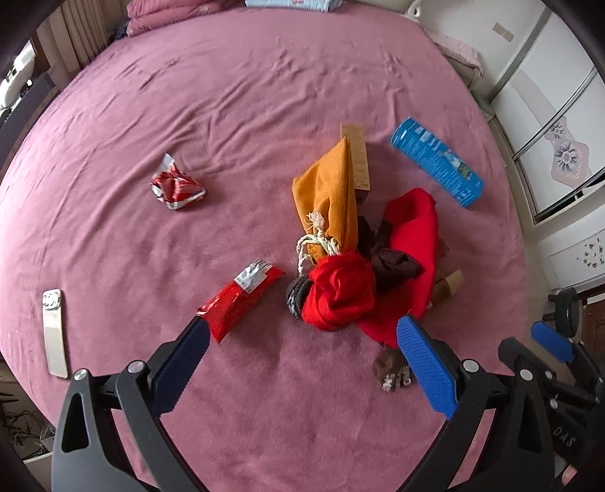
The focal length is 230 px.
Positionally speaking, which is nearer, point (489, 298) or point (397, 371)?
point (397, 371)

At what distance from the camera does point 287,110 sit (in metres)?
0.357

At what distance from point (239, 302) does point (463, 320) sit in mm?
307

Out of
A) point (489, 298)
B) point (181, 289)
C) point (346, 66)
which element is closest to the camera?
point (181, 289)

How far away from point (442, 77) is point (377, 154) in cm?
56.9

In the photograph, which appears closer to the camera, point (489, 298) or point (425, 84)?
point (489, 298)

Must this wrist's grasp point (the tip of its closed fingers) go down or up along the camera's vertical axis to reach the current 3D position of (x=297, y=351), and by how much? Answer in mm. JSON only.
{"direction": "down", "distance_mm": 76}

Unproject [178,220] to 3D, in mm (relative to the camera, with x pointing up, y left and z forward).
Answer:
(44, 170, 282)

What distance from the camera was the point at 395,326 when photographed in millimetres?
191

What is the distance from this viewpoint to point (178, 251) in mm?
270

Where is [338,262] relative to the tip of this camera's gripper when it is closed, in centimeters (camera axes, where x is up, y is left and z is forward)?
(2.8, -2.6, 3.5)

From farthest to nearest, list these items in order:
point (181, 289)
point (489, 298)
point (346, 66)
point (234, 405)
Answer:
point (346, 66)
point (489, 298)
point (181, 289)
point (234, 405)

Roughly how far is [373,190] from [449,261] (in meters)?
0.156

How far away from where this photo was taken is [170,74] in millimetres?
398

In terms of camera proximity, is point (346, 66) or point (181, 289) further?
point (346, 66)

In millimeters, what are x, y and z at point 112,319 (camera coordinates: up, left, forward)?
(-91, 265, 231)

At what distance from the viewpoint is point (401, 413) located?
225 mm

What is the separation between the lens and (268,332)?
0.823 feet

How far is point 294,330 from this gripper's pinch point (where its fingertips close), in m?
0.134

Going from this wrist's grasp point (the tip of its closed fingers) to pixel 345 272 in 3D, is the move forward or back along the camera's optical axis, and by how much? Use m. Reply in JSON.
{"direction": "forward", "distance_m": 0.034}

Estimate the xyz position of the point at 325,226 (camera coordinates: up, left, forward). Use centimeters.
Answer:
(2.8, -2.3, 24.2)

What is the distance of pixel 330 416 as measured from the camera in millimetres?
224

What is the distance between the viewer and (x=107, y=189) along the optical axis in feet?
0.938

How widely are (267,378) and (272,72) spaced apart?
0.570m

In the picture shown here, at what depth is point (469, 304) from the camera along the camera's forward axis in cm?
27.9

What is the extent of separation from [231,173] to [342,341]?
269 mm

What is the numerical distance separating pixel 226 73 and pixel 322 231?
46.0cm
